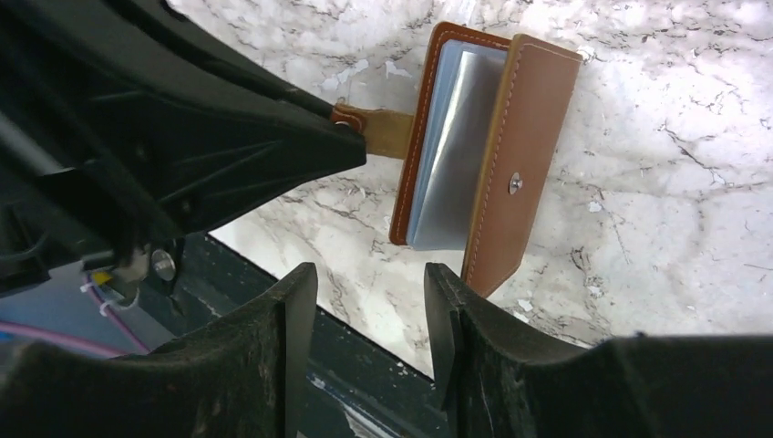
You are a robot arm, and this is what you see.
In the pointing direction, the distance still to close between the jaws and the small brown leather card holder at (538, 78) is 5.2 centimeters.
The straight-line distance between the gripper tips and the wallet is 7.5 centimeters.
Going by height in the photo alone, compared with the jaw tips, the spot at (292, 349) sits lower.
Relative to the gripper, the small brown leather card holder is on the right.
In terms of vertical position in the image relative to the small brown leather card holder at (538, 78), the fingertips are further down.
